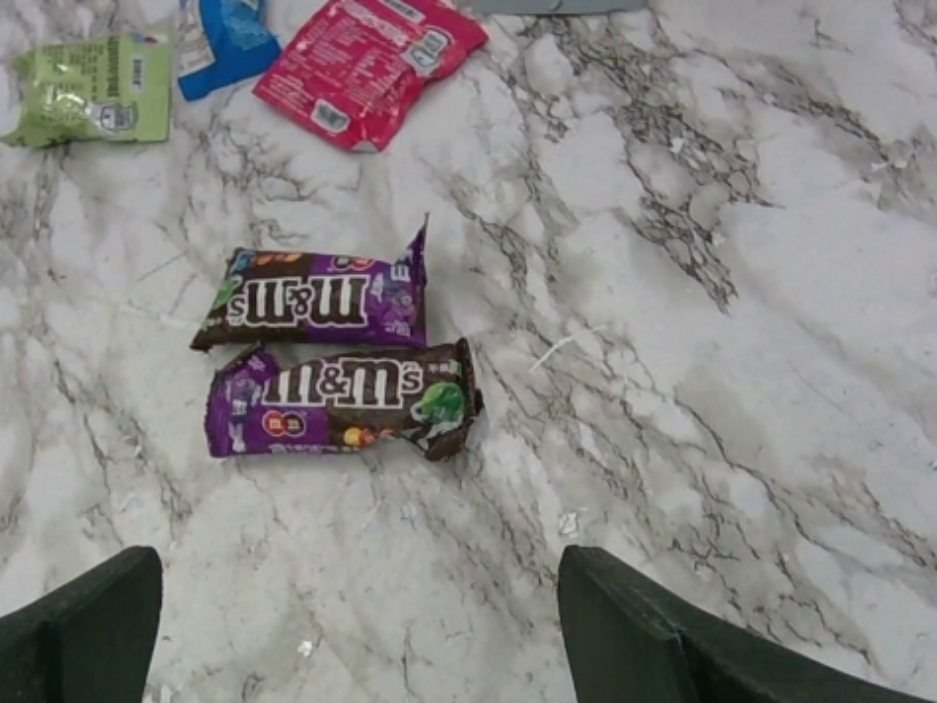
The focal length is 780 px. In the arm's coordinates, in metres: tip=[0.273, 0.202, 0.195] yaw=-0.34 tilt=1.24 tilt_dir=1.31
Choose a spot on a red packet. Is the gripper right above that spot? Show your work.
Red packet: at (365, 56)
Where the gripper would land: (472, 661)
Gap right in the image ≈ -0.039 m
Gap up in the image ≈ 0.315 m
Image right, in the arm's axes = (cos(yaw), sin(yaw)) = (cos(-0.34), sin(-0.34)) = (0.943, -0.333)
Image up, in the arm's axes = (-sin(yaw), cos(yaw)) = (0.333, 0.943)
Move = gap right · image right + gap up · image up = -0.039 · (0.943, -0.333) + 0.315 · (0.333, 0.943) = (0.068, 0.310) m
Target = tip + move = (0.273, 0.202) + (0.068, 0.310) = (0.341, 0.512) m
Distance to move = √(0.068² + 0.310²) = 0.317 m
Lined up (within 0.02 m)? 0.317 ≥ 0.02, so no
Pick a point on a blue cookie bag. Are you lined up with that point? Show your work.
Blue cookie bag: at (225, 46)
Where the gripper would land: (472, 661)
Gap right in the image ≈ -0.119 m
Gap up in the image ≈ 0.336 m
Image right, in the arm's axes = (cos(yaw), sin(yaw)) = (cos(-0.34), sin(-0.34)) = (0.943, -0.333)
Image up, in the arm's axes = (-sin(yaw), cos(yaw)) = (0.333, 0.943)
Move = gap right · image right + gap up · image up = -0.119 · (0.943, -0.333) + 0.336 · (0.333, 0.943) = (0.000, 0.356) m
Target = tip + move = (0.273, 0.202) + (0.000, 0.356) = (0.273, 0.558) m
Distance to move = √(0.000² + 0.356²) = 0.356 m
Lined up (within 0.02 m)? 0.356 ≥ 0.02, so no
